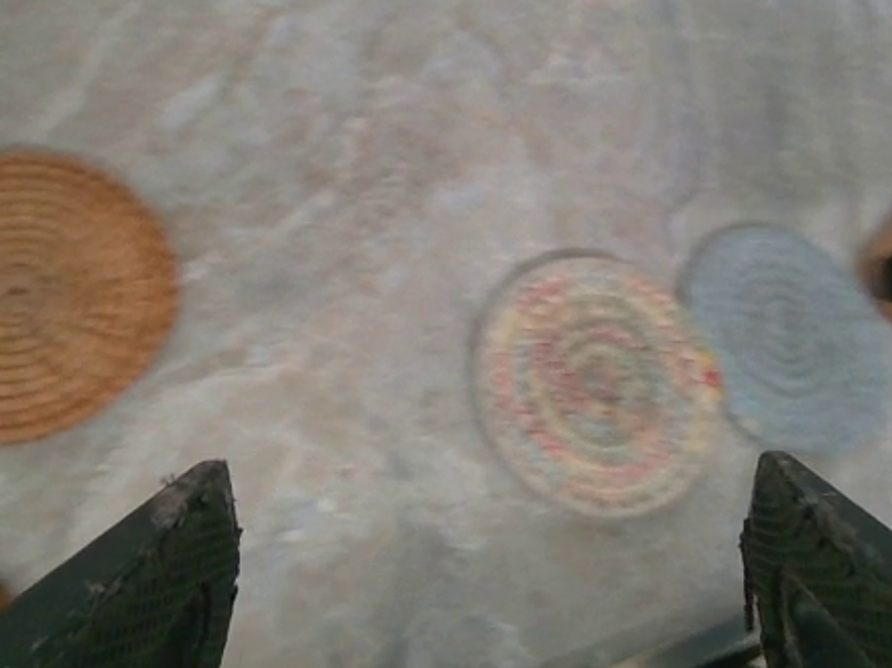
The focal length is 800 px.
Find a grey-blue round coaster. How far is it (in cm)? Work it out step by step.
Position in the image: (797, 334)
Edge pixels: (748, 226), (840, 449)
Size in pixels = sqrt((840 - 748)^2 + (449 - 226)^2) = 241 px
Physical size: about 10.9 cm
Distance = focal length * physical size / size in pixels = 800 * 10.9 / 241 = 36.2 cm
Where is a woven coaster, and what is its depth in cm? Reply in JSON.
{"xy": [11, 283], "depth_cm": 27.9}
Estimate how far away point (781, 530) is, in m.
0.085
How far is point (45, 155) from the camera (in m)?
0.301
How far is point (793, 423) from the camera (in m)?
0.348
